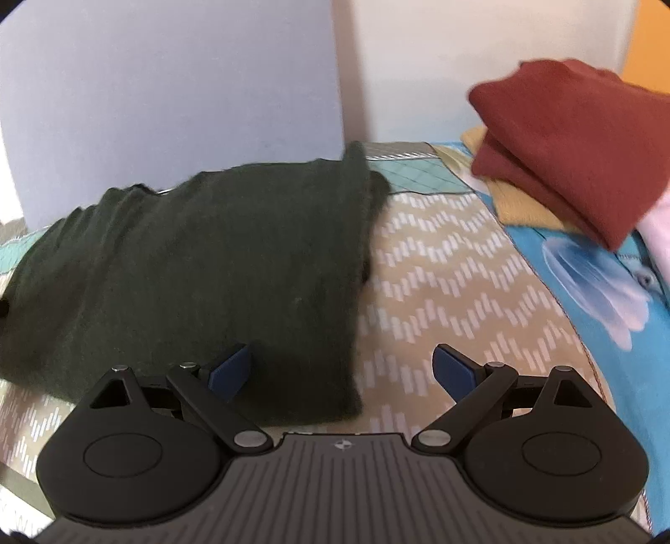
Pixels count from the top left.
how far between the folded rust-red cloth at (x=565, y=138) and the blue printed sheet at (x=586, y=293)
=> Around 13.4 cm.
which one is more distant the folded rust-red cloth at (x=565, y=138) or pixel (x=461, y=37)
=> Pixel (x=461, y=37) sits farther back.
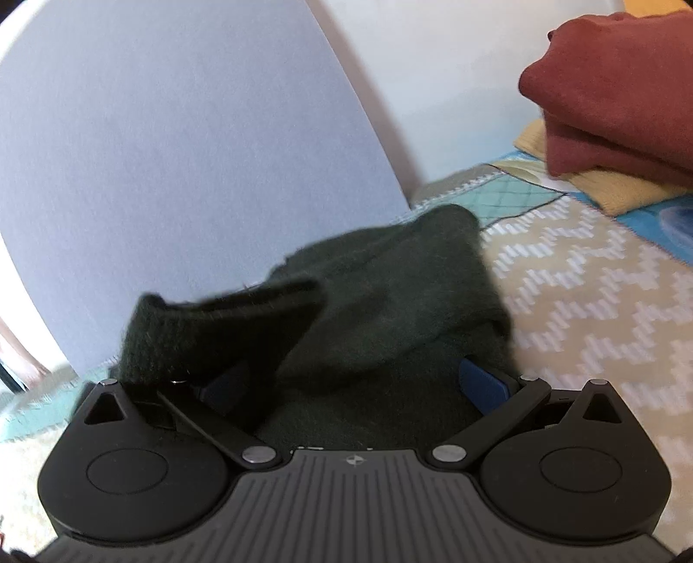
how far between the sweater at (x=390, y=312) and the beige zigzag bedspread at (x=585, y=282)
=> Around 12.7 cm.
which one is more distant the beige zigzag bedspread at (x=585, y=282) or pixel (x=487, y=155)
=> Pixel (x=487, y=155) sits farther back.
